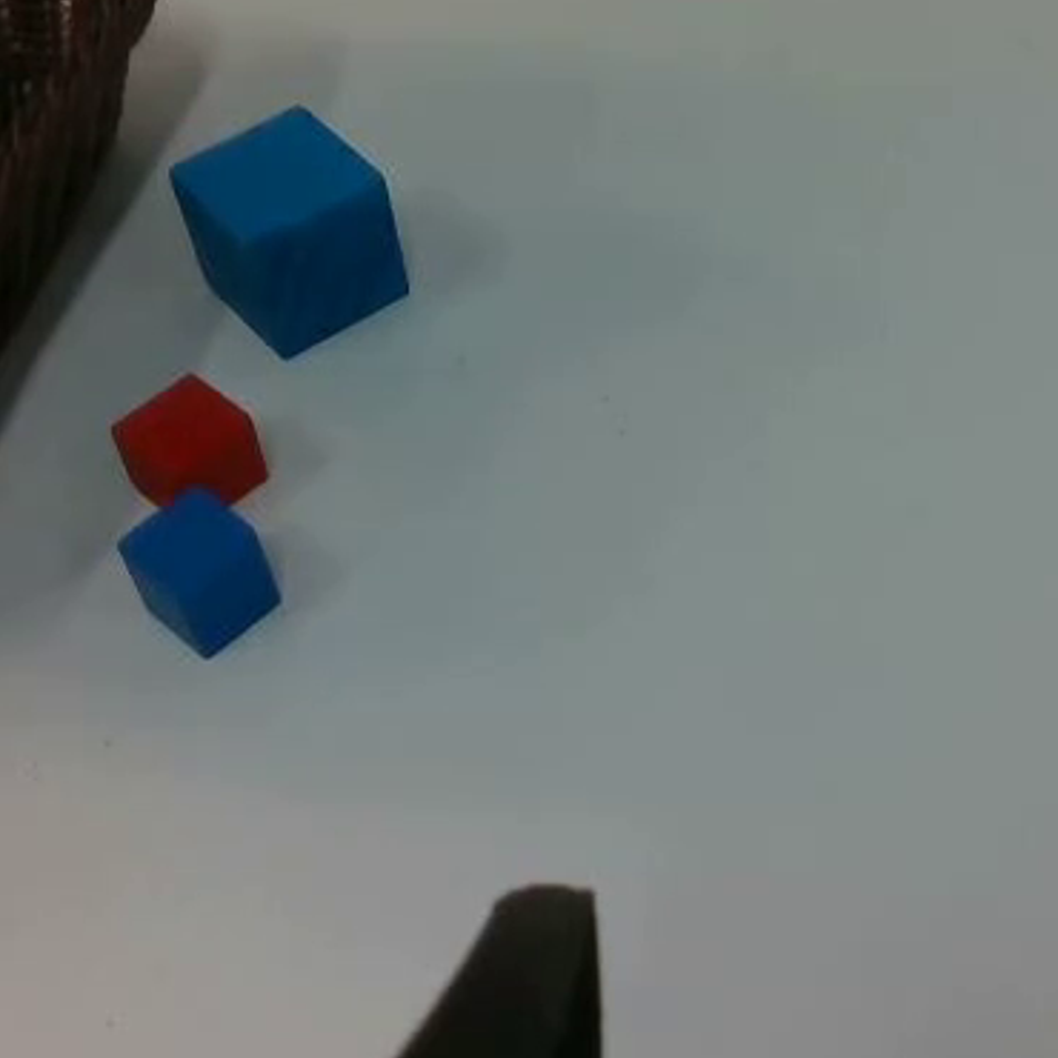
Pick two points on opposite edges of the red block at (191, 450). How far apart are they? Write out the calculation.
Actual span ~ 3.8 cm
Edge pixels: (137, 488), (243, 415)
Apparent span = sqrt((243 - 137)**2 + (488 - 415)**2) = 129 px
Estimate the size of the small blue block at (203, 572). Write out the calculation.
Actual span ~ 4.1 cm
Edge pixels: (155, 511), (247, 628)
Apparent span = sqrt((247 - 155)**2 + (628 - 511)**2) = 149 px
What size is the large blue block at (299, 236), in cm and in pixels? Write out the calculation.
Actual span ~ 6.7 cm
Edge pixels: (248, 132), (343, 327)
Apparent span = sqrt((343 - 248)**2 + (327 - 132)**2) = 217 px
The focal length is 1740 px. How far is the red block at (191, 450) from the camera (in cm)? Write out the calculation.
Distance from the camera = focal length * actual span / apparent span = 1740 * 3.8 / 129 = 51.3 cm
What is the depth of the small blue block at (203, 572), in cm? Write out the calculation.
Distance from the camera = focal length * actual span / apparent span = 1740 * 4.1 / 149 = 47.9 cm
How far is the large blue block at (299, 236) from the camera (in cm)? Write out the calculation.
Distance from the camera = focal length * actual span / apparent span = 1740 * 6.7 / 217 = 53.7 cm
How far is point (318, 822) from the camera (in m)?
0.450
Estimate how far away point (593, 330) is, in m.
0.569
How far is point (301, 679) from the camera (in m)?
0.480
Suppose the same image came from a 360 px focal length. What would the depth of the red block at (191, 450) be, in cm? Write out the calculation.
Distance from the camera = focal length * actual span / apparent span = 360 * 3.8 / 129 = 10.6 cm
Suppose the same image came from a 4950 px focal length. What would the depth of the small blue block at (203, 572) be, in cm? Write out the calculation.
Distance from the camera = focal length * actual span / apparent span = 4950 * 4.1 / 149 = 136.2 cm
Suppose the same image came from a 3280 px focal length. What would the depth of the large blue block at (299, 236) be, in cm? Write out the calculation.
Distance from the camera = focal length * actual span / apparent span = 3280 * 6.7 / 217 = 101.3 cm
